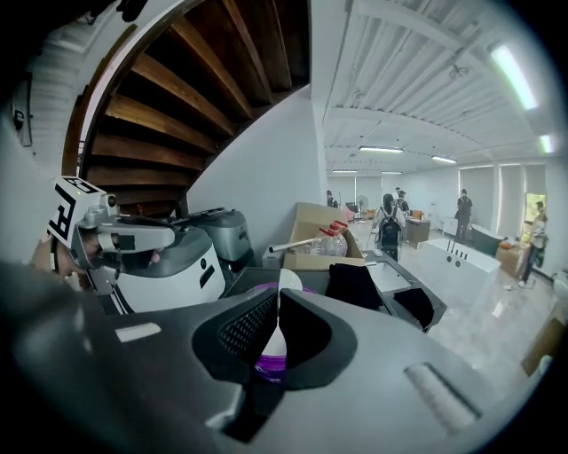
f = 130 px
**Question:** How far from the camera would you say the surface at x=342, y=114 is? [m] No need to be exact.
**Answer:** Around 1.65 meters.

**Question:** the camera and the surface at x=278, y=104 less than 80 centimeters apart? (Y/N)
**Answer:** N.

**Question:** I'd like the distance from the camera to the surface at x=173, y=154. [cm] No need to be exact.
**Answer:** Around 99 centimeters.

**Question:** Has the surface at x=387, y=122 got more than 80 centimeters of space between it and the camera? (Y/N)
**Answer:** Y.

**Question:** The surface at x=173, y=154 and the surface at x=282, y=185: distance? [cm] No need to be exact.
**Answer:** Around 116 centimeters.

